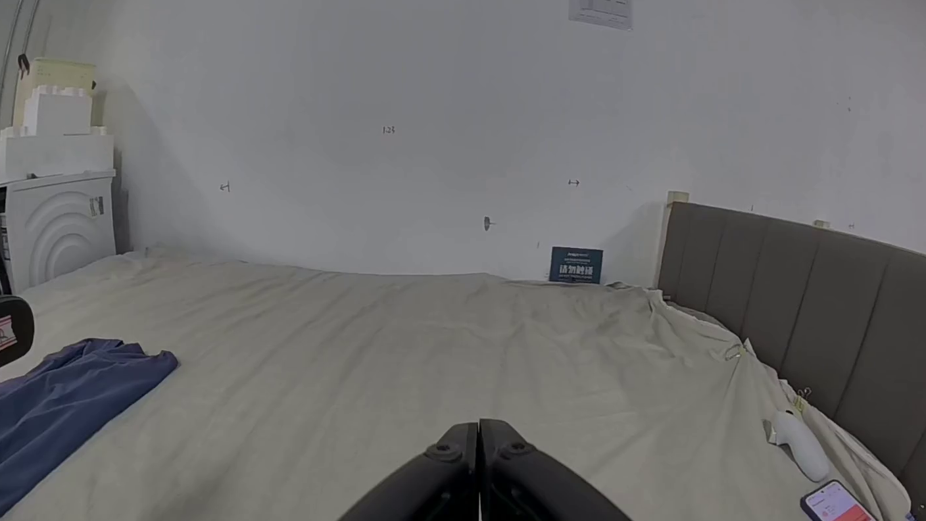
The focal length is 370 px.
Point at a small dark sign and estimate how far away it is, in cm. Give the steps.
Position in the image: (571, 263)
Opposite edges: (550, 263), (601, 267)
Span in pixels = sqrt((601 - 550)^2 + (267 - 263)^2) = 51 px
Real span: about 17.7 cm
Distance from the camera = focal length * real span / span in pixels = 370 * 17.7 / 51 = 128.4 cm
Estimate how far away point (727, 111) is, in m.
1.109
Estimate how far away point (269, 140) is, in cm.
112.1
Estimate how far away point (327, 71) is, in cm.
107.5
